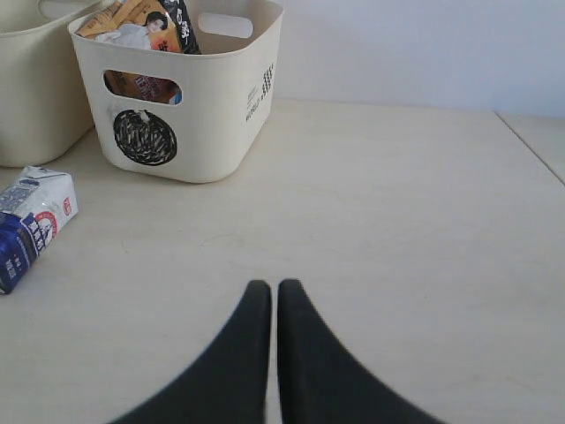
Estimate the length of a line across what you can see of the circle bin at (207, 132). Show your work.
Actual span ≈ 21.6 cm
Opposite edges: (86, 91), (272, 91)
Span in the image = 272 - 86 = 186 px
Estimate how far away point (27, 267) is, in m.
0.342
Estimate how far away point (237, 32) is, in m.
0.592
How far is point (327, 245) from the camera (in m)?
0.400
